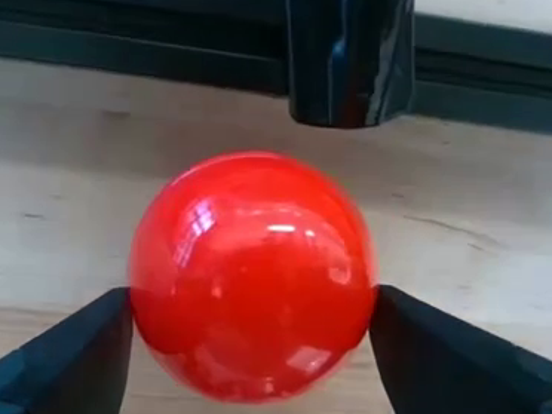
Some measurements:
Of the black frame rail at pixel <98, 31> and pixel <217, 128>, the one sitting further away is pixel <217, 128>.
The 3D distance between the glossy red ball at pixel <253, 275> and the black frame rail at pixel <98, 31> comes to 5.7 cm.
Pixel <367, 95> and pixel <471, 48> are 2.7 cm apart.
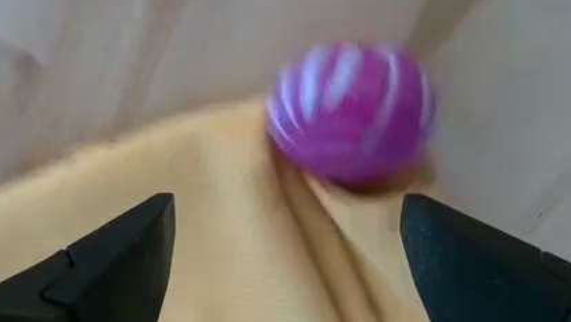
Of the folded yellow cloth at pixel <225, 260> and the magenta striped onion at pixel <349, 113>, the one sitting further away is the folded yellow cloth.
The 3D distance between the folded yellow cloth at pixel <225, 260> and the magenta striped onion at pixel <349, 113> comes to 8.6 cm.
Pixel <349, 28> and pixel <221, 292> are 12.3 cm apart.
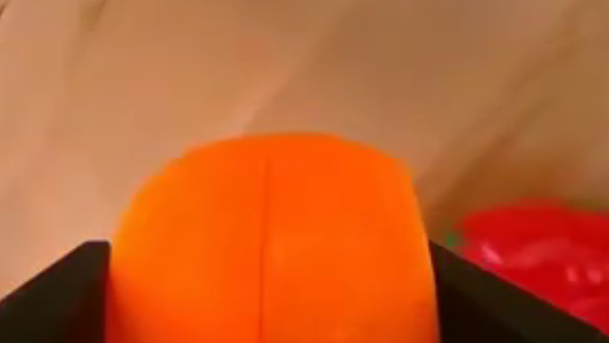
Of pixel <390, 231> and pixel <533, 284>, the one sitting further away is pixel <533, 284>.
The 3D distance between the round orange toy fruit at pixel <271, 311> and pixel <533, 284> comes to 12.3 cm.
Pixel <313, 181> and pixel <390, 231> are 1.1 cm apart.
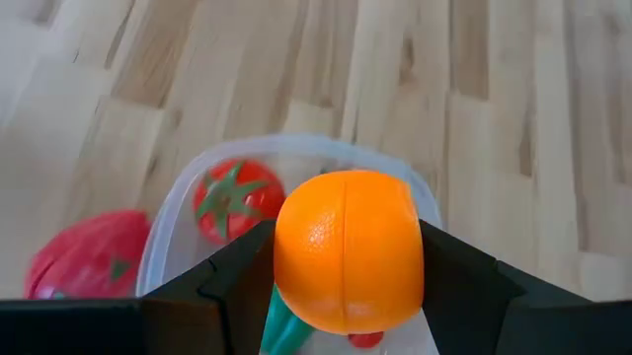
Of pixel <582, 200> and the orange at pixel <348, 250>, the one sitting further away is pixel <582, 200>.
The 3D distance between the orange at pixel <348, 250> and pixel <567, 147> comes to 31.5 cm.
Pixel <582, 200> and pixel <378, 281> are 30.1 cm apart.
